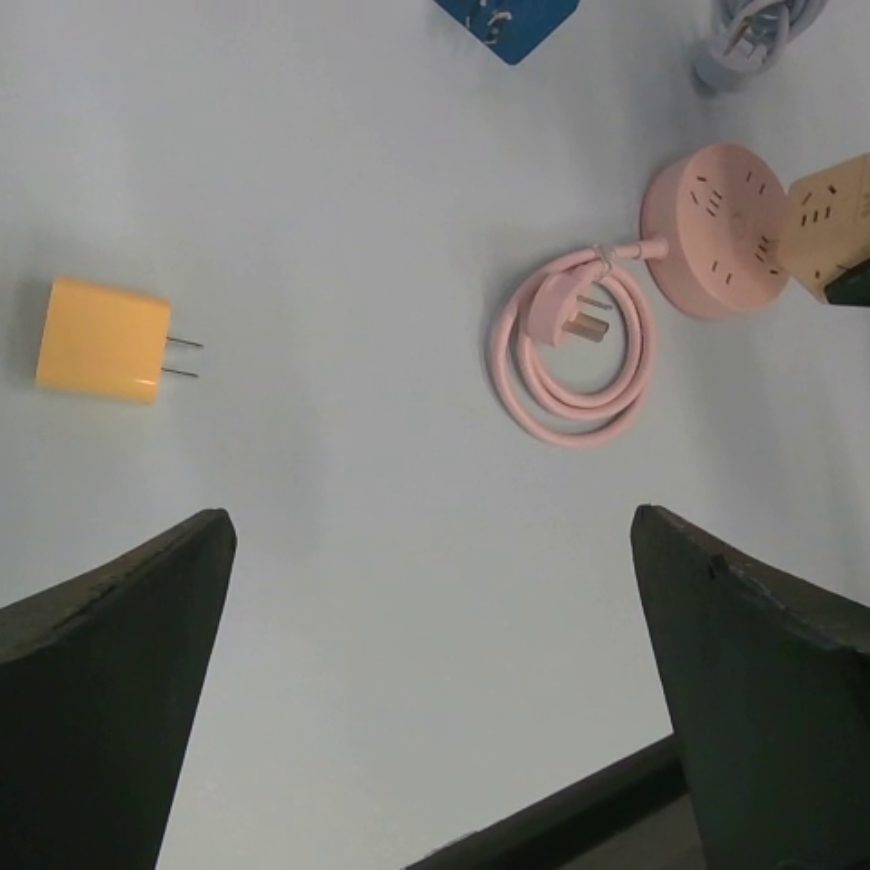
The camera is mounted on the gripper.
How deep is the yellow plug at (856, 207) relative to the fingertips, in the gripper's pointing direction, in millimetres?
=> Looks like 236mm.
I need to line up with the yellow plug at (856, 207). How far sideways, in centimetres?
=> Close to 21.6cm to the right.
